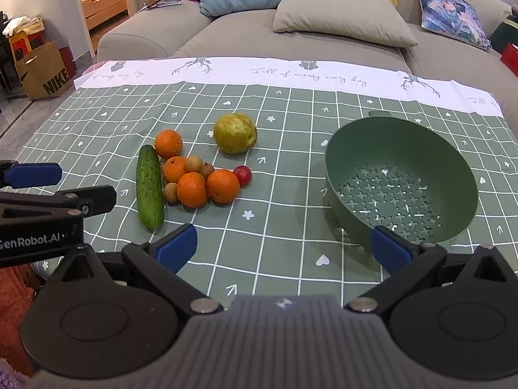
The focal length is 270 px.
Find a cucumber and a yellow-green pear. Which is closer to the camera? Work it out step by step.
Cucumber: pixel (149, 187), depth ≈ 32.0 cm
Yellow-green pear: pixel (235, 133), depth ≈ 37.3 cm
Compare the depths: 32.0 < 37.3
Answer: cucumber
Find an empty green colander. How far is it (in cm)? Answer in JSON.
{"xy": [401, 183], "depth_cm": 37.3}
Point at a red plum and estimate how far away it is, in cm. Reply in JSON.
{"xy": [243, 175], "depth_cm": 35.6}
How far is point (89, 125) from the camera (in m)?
0.46
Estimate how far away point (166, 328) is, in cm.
4.6
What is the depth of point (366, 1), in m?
0.80
